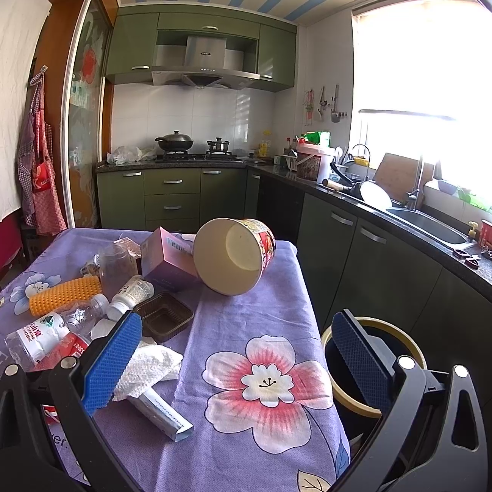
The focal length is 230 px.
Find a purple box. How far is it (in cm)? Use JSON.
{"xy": [169, 261], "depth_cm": 34.2}
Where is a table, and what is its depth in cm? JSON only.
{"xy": [283, 301], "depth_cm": 39.1}
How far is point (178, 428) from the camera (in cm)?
16.2
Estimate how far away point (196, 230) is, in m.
2.02
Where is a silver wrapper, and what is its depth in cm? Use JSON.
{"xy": [164, 414], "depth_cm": 17.3}
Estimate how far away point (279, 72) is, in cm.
171.7
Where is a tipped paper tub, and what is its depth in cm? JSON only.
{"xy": [232, 257], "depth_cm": 38.6}
